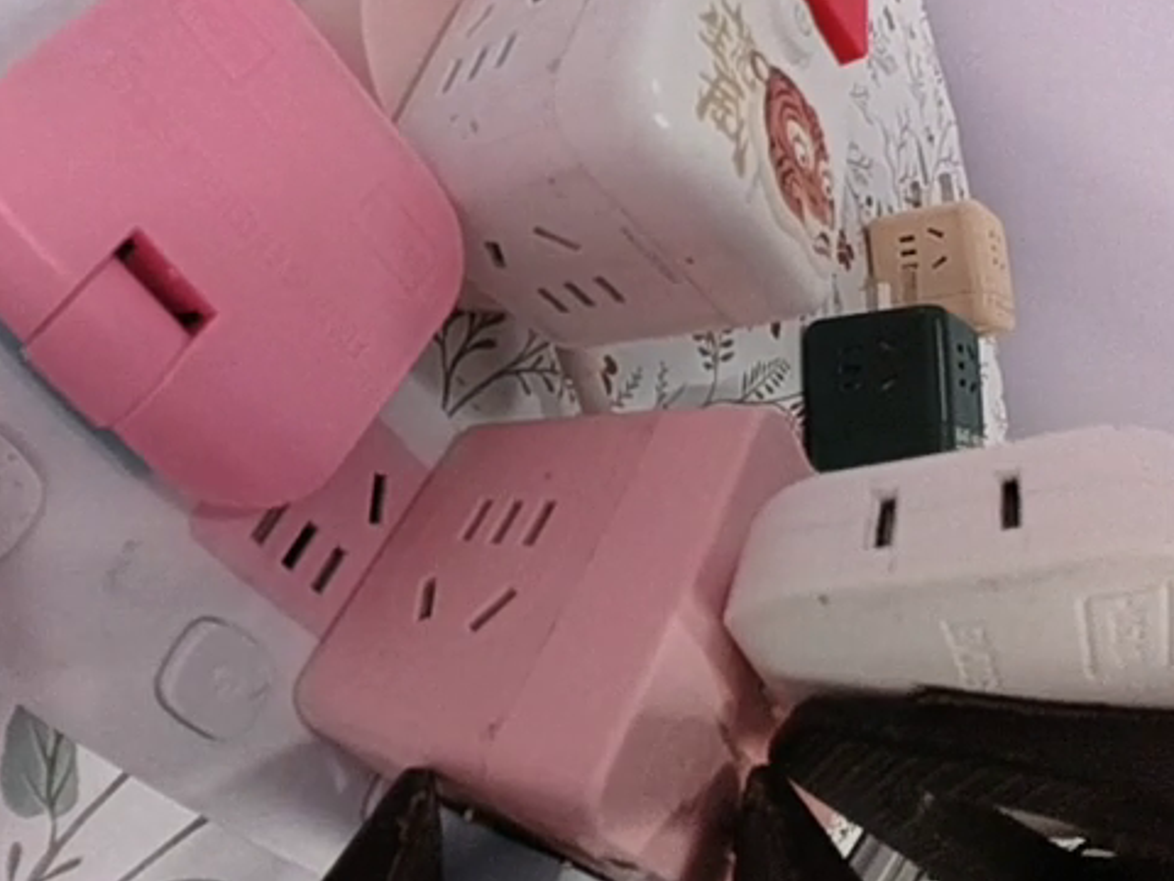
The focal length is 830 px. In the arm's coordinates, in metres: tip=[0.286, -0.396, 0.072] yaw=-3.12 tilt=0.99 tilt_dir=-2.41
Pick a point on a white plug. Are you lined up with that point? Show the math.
White plug: pixel (1065, 564)
Where the gripper would land if it went straight down: (590, 811)
Gap right in the image ≈ 0.001 m
Gap up in the image ≈ 0.033 m
Image right, in the arm's axes = (cos(yaw), sin(yaw)) = (cos(-3.12), sin(-3.12)) = (-1.000, -0.022)
Image up, in the arm's axes = (-sin(yaw), cos(yaw)) = (0.022, -1.000)
Move = gap right * image right + gap up * image up = 0.001 * (-1.000, -0.022) + 0.033 * (0.022, -1.000) = (0.000, -0.033) m
Target = tip + move = (0.286, -0.396) + (0.000, -0.033) = (0.286, -0.429) m
Length of the move = sqrt(0.000^2 + (-0.033)^2) = 0.033 m
Lined up (within 0.02 m)? 0.033 >= 0.02, so no
